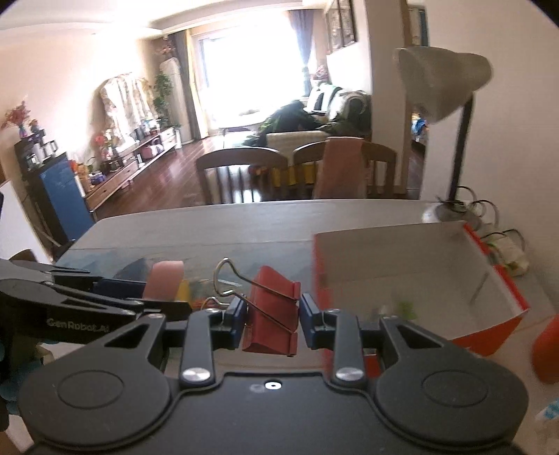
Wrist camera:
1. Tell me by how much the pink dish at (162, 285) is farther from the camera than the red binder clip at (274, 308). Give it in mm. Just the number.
57
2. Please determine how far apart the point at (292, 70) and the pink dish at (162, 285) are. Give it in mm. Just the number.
4843
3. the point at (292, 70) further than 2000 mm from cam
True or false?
true
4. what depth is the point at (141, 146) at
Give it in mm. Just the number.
3311
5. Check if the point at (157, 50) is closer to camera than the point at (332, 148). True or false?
false
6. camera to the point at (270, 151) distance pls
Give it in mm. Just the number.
1016
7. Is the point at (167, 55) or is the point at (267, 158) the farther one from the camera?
point at (167, 55)
